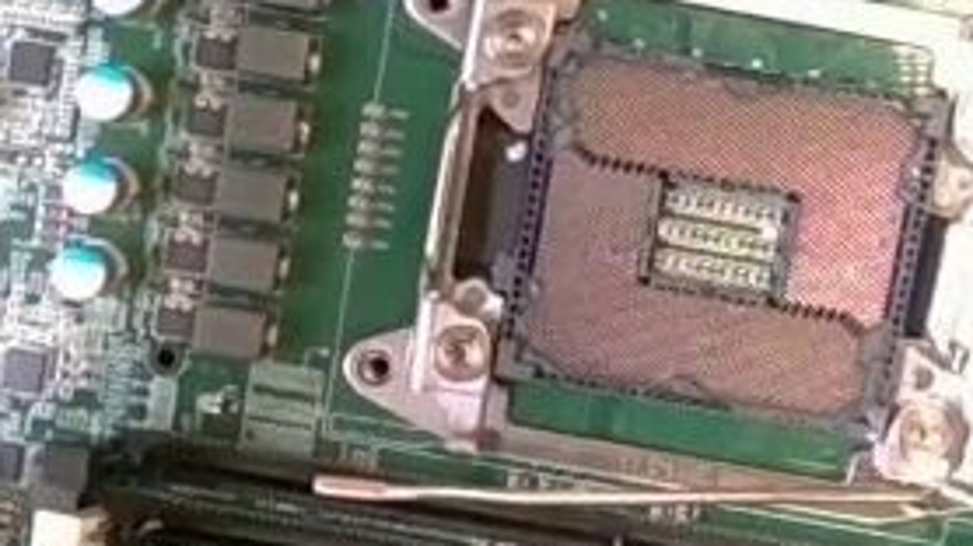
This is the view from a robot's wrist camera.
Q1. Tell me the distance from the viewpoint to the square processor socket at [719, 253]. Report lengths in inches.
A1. Somewhere near 8.1 inches.

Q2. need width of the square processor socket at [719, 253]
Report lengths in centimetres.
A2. It measures about 5.8 centimetres.

